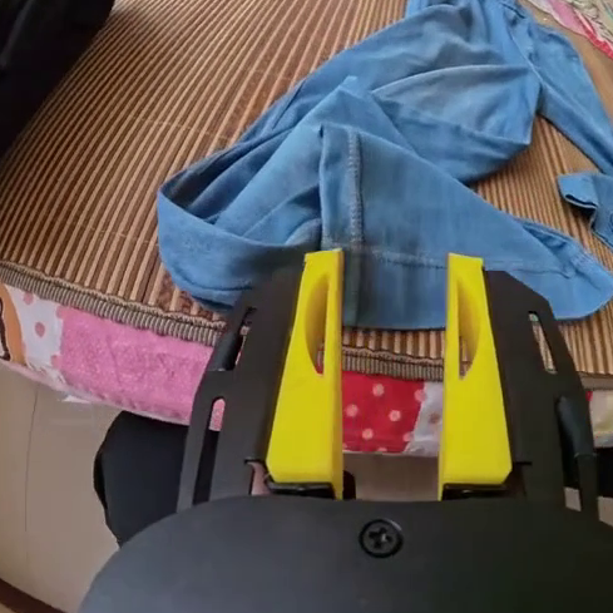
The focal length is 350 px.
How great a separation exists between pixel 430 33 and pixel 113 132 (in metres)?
0.34

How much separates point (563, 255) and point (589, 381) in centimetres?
11.3

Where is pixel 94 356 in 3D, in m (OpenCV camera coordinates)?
(-0.131, 0.032, 0.203)

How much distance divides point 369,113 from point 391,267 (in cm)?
11.9

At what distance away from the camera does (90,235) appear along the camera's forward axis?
213 millimetres

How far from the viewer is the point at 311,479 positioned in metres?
0.07

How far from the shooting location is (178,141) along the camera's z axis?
9.49 inches

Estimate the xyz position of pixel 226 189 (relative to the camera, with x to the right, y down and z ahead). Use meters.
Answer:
(-0.054, -0.073, 0.222)

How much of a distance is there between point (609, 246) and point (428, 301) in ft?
0.85

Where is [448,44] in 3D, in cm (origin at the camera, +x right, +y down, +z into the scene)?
(14.4, -29.4, 30.6)

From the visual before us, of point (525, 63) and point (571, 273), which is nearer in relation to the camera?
point (571, 273)

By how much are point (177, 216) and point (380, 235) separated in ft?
0.39

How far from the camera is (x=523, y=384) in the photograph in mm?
71

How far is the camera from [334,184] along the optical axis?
20.2 cm

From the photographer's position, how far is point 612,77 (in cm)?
47.3

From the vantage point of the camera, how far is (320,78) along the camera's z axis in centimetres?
26.5

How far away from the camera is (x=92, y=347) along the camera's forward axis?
0.20 meters

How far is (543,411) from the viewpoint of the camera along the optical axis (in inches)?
2.57

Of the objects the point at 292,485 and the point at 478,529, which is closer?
the point at 478,529

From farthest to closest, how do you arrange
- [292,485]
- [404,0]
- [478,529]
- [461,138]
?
[404,0] > [461,138] > [292,485] > [478,529]

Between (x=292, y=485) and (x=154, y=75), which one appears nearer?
(x=292, y=485)

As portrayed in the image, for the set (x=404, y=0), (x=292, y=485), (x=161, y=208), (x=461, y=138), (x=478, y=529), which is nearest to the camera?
(x=478, y=529)

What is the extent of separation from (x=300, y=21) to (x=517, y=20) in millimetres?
411
